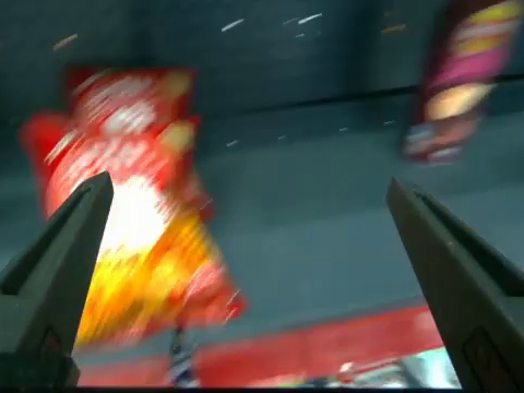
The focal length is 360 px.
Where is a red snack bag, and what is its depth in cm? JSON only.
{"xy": [162, 287], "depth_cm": 24.5}
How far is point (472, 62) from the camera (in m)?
0.369
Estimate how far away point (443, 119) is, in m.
0.401
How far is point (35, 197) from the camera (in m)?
0.419
